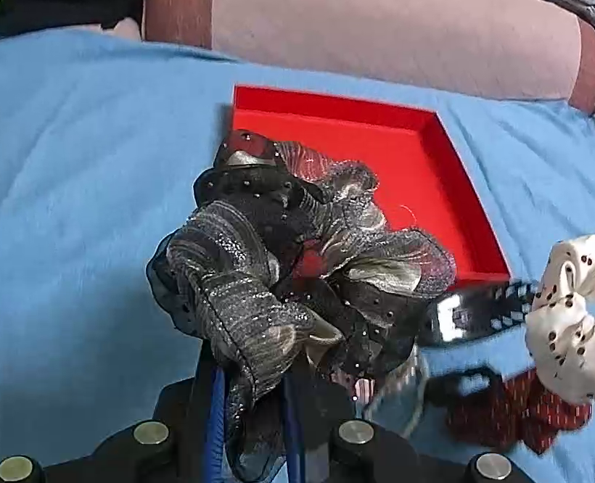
**depth check: the point at <210, 195> vs the point at <228, 344>, which is farther**
The point at <210, 195>.

**depth check: the point at <302, 273> vs the point at <318, 448>, which is farther**
The point at <302, 273>.

**depth check: the point at <575, 75> vs the point at <586, 191>, which is farther**
The point at <575, 75>.

**What's the camera depth reading for the point at <568, 423>? Round it.**
About 23 centimeters.

**Find the real distance, not the image one, between the point at <575, 75> and the point at <228, 344>. Round it.**
About 82 centimeters.

